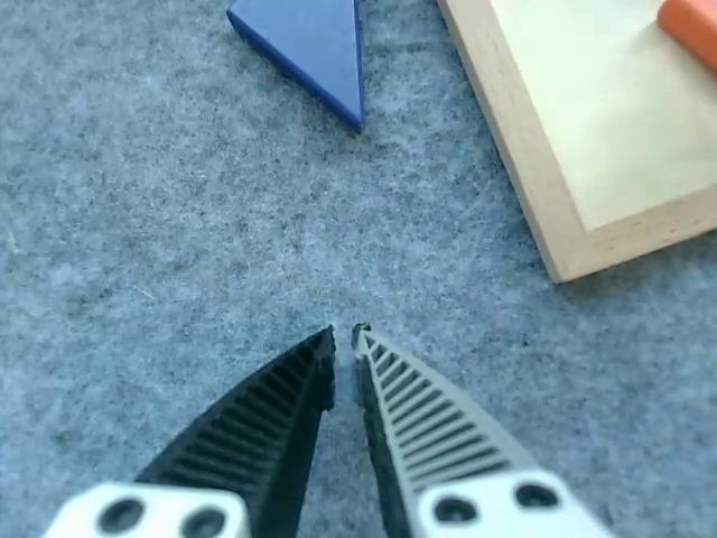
### Estimate how far from the lens the point at (366, 206) is.
[1] 0.133 m
[2] 0.094 m
[3] 0.047 m
[4] 0.067 m
1

### What distance separates the blue triangle at (308, 46) from the camera?
[1] 0.273 m
[2] 0.086 m
[3] 0.186 m
[4] 0.127 m
4

### Give me the range from the camera to the point at (607, 92).
[1] 0.040 m
[2] 0.127 m
[3] 0.071 m
[4] 0.022 m
2

### closest to cam between the point at (320, 369) and the point at (226, 353)?
[1] the point at (226, 353)
[2] the point at (320, 369)
2

### what is distance of the point at (510, 89) to the camera
[1] 0.076 m
[2] 0.127 m
2

